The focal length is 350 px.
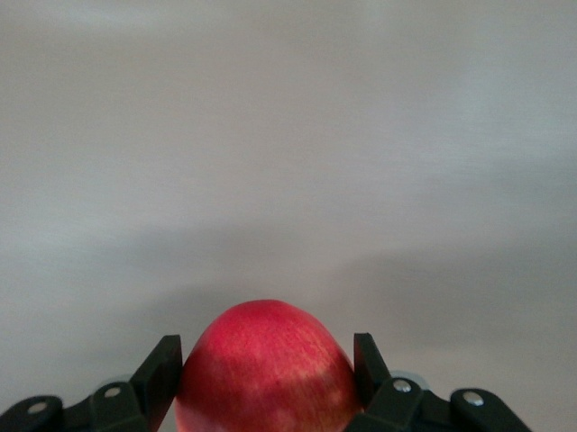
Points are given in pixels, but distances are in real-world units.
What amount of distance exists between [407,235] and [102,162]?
252 millimetres

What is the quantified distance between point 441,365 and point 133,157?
295 millimetres

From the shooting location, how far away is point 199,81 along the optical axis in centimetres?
27.6

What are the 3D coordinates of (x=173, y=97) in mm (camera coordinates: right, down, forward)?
(-94, -96, 278)

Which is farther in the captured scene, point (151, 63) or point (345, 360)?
point (151, 63)

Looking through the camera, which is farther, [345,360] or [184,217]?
[184,217]

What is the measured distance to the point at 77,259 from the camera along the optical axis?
0.950 feet

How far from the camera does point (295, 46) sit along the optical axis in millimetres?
269

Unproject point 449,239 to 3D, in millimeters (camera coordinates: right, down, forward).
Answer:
(121, 17, 265)

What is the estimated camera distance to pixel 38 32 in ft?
0.93

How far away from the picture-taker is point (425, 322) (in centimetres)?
26.8

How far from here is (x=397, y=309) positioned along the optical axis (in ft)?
0.89

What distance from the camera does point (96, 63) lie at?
0.924 feet

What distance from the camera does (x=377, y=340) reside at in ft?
0.89

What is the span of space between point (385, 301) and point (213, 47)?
9.51 inches

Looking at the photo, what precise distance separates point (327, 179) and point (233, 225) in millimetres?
82

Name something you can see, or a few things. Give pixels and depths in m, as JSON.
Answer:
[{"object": "red fruit", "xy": [263, 369], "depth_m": 0.123}]

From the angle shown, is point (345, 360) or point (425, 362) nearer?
point (345, 360)
